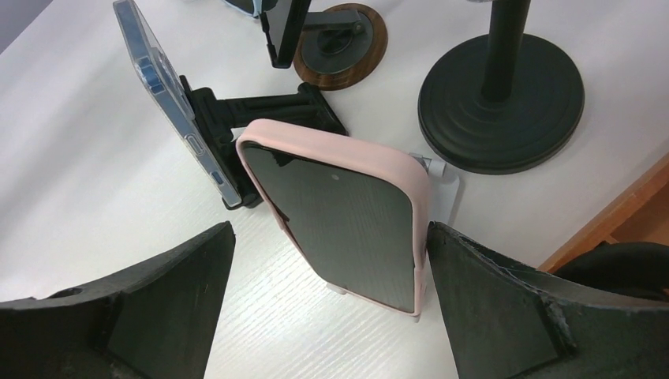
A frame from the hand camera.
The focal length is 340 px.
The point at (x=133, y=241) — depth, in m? Approx. 0.346 metres.
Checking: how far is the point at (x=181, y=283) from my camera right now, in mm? Approx. 98 millimetres.
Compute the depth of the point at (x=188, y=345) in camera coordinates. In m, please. Approx. 0.102 metres.
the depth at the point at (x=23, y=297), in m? Approx. 0.379 metres.
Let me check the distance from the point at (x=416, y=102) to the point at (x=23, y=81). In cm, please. Approx. 59.6 centimetres.
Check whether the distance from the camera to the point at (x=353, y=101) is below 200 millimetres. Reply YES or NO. NO.
